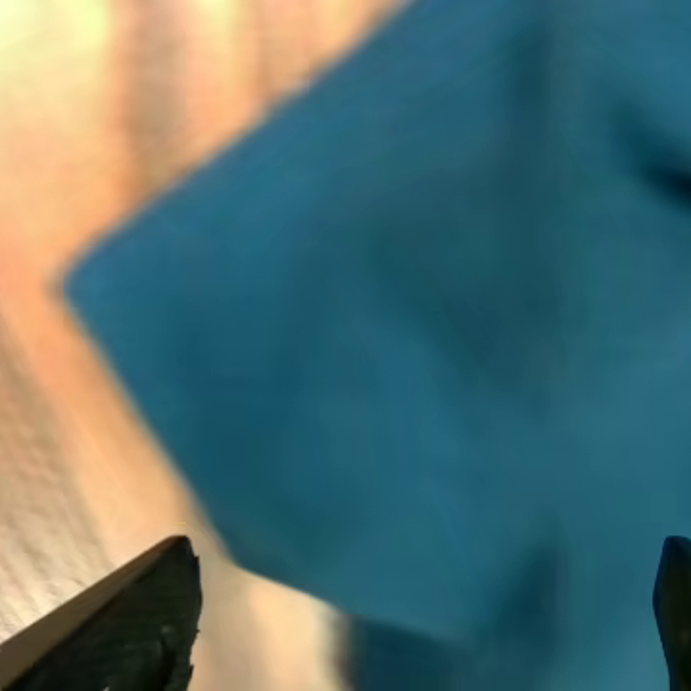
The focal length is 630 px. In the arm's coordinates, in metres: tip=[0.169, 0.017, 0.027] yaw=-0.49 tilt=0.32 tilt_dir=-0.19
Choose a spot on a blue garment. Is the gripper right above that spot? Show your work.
Blue garment: at (588, 298)
Where the gripper would land: (368, 437)
Offset right in the picture ≈ 0.050 m
Offset up in the picture ≈ 0.028 m
Picture right, in the arm's axes = (cos(yaw), sin(yaw)) = (cos(-0.49), sin(-0.49)) = (0.882, -0.471)
Picture up, in the arm's axes = (-sin(yaw), cos(yaw)) = (0.471, 0.882)
Move = offset right × picture right + offset up × picture up = 0.050 × (0.882, -0.471) + 0.028 × (0.471, 0.882) = (0.057, 0.001) m
Goal = tip + move = (0.169, 0.017) + (0.057, 0.001) = (0.226, 0.018) m
Distance to move = √(0.057² + 0.001²) = 0.057 m
Lined up (within 0.02 m)? 0.057 ≥ 0.02, so no
